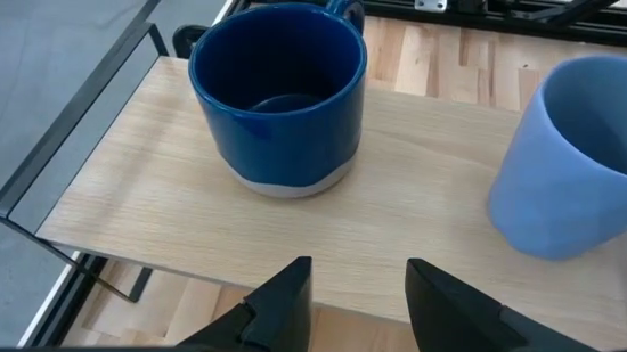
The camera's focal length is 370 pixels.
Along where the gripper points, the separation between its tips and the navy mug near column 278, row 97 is 22.3 cm.
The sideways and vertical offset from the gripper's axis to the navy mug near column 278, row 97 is 5.1 cm left and 3.8 cm up.
